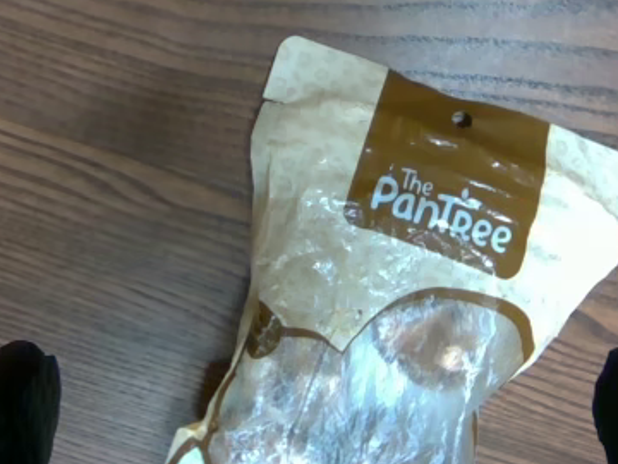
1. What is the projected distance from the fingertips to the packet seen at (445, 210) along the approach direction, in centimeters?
10.9
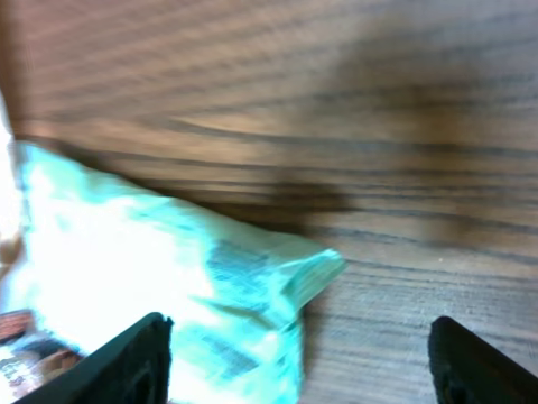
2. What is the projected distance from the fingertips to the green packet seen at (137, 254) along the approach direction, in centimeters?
3.6
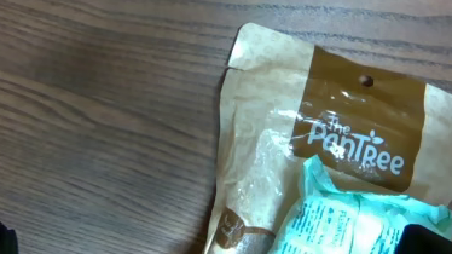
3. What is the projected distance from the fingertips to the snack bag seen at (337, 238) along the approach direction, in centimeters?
7.1
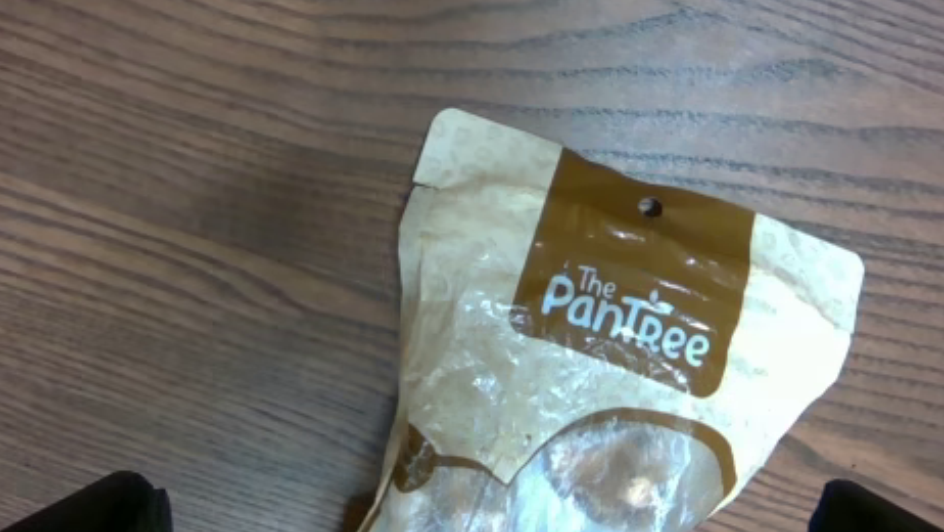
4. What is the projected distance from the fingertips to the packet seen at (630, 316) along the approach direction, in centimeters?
10.9
